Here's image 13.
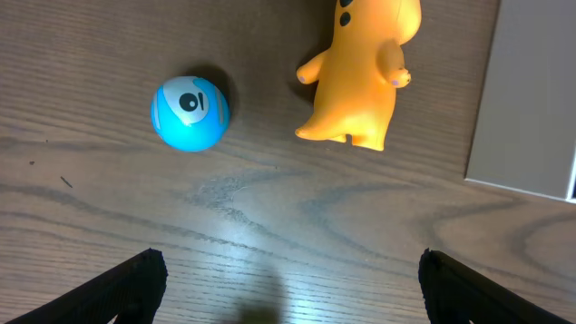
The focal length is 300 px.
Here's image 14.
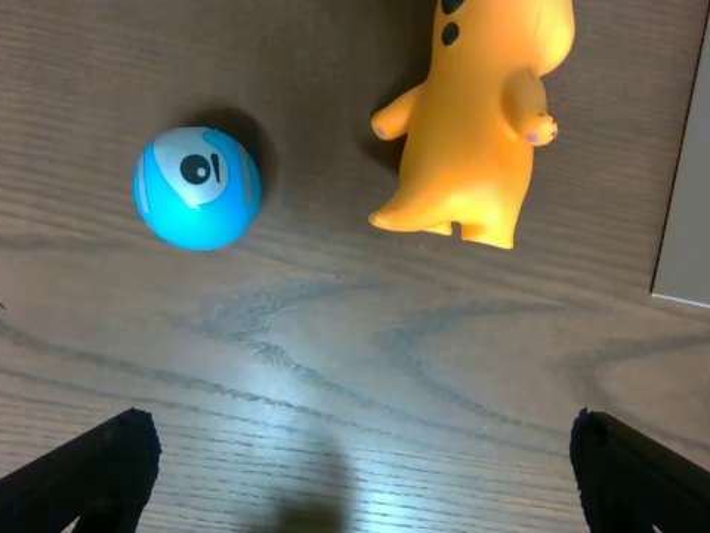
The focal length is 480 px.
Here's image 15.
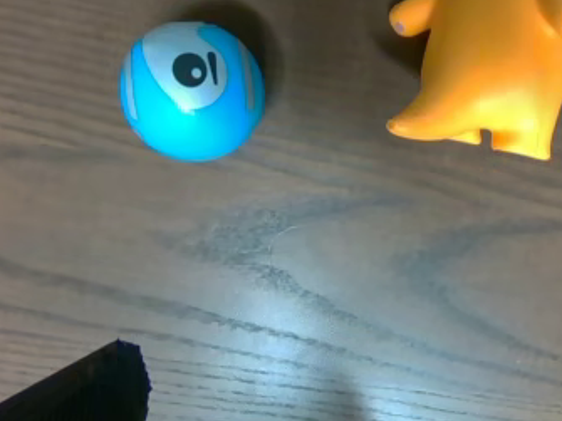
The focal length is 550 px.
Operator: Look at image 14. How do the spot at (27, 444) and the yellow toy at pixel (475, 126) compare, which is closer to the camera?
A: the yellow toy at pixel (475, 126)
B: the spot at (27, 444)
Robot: A
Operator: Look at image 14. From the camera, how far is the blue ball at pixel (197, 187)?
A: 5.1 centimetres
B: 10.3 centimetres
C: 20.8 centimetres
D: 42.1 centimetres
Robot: C
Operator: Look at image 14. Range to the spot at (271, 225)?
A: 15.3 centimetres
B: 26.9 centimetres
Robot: B
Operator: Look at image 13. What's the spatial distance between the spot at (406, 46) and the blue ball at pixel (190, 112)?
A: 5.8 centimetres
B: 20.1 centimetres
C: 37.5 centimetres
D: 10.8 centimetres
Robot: B
